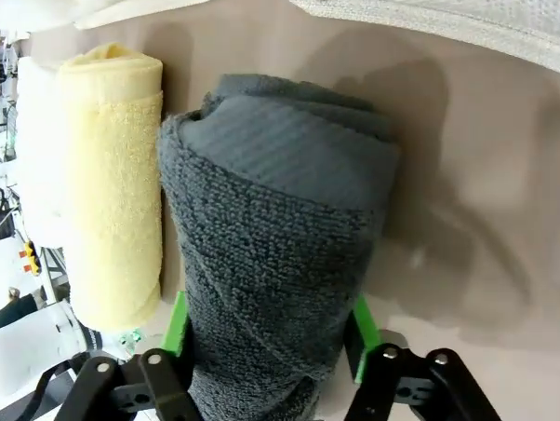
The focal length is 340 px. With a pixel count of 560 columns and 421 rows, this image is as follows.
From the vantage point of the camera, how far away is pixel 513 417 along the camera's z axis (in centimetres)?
11.4

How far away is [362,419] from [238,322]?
49 millimetres

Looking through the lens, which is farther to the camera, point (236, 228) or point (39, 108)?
point (39, 108)

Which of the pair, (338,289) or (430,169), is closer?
(338,289)

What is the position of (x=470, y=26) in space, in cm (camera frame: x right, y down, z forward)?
(6.7, -6.5, 9.3)

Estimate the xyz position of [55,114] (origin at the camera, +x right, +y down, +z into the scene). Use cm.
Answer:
(-14.9, -6.5, 18.3)

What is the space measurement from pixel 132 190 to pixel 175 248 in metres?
0.060

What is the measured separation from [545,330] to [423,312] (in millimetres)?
58

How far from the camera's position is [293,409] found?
0.118m

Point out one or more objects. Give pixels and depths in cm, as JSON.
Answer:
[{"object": "dark grey towel", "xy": [274, 206], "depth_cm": 8.9}, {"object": "table", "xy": [479, 224], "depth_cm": 11.6}, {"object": "pale yellow towel", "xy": [116, 178], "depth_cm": 20.1}]

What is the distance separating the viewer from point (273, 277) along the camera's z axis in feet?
0.317

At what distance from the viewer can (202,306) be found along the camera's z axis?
0.106 meters

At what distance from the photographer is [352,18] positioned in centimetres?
12.7

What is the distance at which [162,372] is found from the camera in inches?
3.42

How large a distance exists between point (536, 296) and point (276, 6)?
0.584 feet

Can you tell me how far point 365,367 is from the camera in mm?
96

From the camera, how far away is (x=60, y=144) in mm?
186
